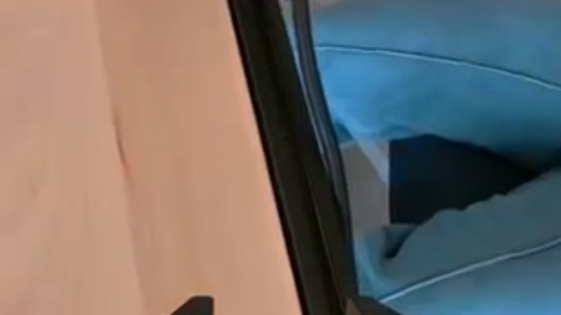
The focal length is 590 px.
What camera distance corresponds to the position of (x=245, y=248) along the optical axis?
0.191 meters

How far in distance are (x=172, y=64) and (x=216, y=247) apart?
69 millimetres

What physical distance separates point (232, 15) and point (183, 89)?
42mm

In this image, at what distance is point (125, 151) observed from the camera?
0.627ft

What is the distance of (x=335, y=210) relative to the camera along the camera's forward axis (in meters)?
0.209

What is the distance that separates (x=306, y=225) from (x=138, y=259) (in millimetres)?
59

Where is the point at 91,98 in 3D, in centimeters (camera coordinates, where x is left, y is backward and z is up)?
(6.3, -19.5, 2.0)

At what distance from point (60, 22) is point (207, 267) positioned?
0.326 ft

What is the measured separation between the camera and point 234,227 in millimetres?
193

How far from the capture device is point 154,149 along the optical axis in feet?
0.641

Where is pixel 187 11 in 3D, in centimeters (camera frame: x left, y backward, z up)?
(3.5, -22.5, 5.4)

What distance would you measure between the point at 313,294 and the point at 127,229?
0.210 ft

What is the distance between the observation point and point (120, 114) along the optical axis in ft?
0.644

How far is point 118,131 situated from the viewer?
19.4 centimetres

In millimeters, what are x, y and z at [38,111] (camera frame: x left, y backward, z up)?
(78, -187, 15)

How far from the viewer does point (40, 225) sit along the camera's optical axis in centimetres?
17.1

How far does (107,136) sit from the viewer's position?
19.1 cm

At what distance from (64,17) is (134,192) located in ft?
0.227
